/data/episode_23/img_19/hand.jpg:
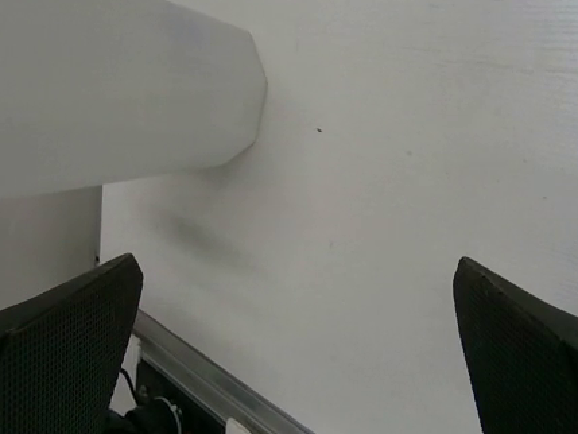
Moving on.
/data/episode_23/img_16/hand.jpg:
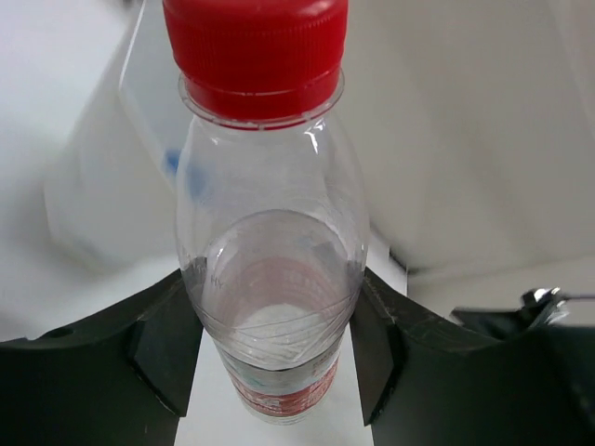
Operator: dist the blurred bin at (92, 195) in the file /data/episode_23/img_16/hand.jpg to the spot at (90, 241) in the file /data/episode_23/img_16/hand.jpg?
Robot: 89 millimetres
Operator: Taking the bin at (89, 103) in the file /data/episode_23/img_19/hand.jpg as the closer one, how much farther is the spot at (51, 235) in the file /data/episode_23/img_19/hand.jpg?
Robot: 477 millimetres
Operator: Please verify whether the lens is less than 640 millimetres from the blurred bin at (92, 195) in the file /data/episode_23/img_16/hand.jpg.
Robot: Yes
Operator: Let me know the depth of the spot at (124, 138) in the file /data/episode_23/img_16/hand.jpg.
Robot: 268 millimetres
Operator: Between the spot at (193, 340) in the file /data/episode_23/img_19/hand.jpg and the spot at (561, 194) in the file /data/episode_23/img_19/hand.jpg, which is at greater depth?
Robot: The spot at (193, 340) in the file /data/episode_23/img_19/hand.jpg
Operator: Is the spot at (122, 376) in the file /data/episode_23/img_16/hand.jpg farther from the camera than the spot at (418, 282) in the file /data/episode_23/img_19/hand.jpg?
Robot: No
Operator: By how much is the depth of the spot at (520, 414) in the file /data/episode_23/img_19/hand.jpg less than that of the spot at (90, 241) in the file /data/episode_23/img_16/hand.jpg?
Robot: 294 millimetres
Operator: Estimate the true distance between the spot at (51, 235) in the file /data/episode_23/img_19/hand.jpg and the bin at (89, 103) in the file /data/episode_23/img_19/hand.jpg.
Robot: 544 millimetres
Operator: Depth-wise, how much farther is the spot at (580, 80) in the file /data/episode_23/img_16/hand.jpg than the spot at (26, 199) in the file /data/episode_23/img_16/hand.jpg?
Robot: 136 millimetres
